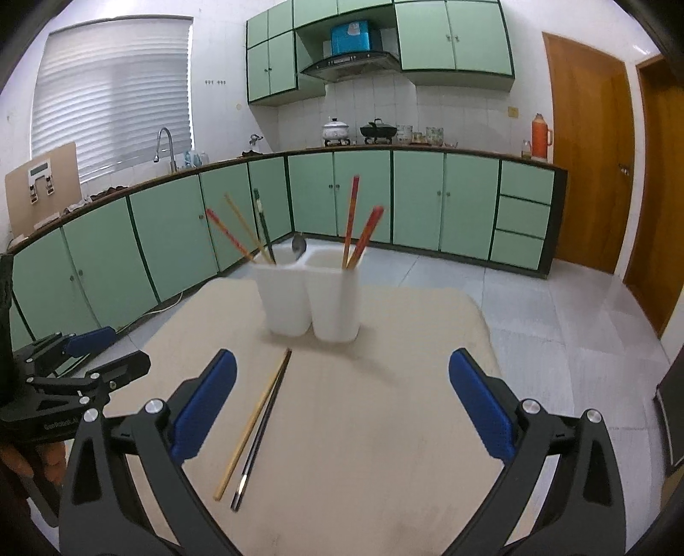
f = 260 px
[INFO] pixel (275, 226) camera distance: 2.1 m
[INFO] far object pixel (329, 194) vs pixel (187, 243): pixel (329, 194)
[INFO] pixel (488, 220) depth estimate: 1.5 m
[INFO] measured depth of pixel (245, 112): 2.0 m
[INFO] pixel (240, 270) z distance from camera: 1.8 m
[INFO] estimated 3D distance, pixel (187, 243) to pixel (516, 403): 1.7 m
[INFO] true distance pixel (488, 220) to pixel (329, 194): 1.2 m
